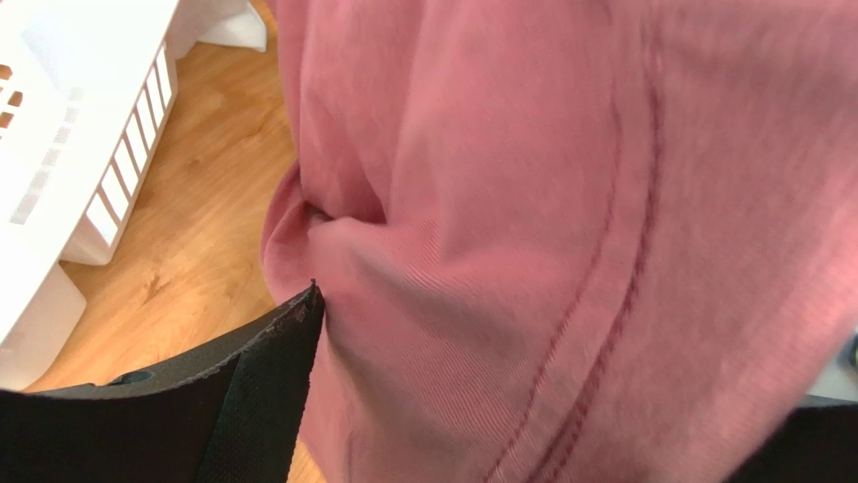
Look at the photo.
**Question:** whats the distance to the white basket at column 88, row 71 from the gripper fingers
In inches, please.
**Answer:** 8.7 in

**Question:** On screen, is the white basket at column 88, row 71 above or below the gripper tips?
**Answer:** above

